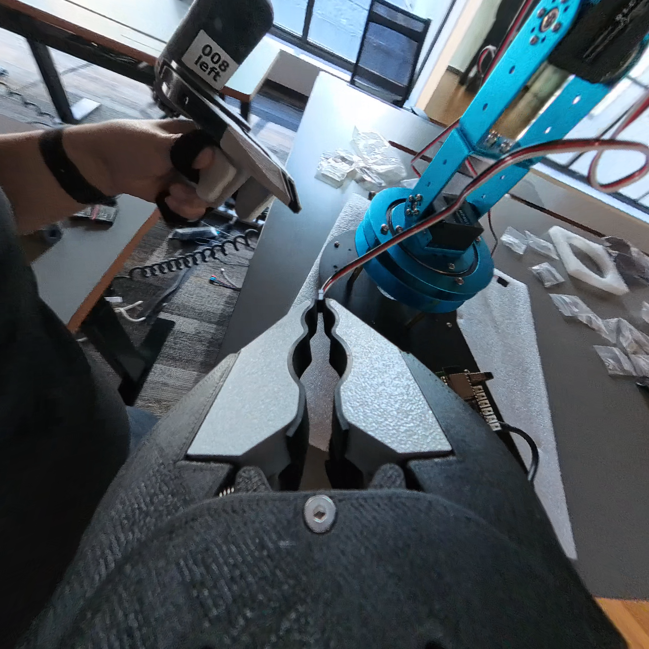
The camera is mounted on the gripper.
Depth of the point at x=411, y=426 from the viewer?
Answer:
70 millimeters
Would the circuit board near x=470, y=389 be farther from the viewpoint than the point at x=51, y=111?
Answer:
no
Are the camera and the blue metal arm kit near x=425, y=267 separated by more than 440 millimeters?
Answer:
no
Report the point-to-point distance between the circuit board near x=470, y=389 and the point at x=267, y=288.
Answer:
189 millimeters
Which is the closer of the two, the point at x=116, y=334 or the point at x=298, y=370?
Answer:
the point at x=298, y=370
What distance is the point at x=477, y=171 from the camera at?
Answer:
551 millimeters
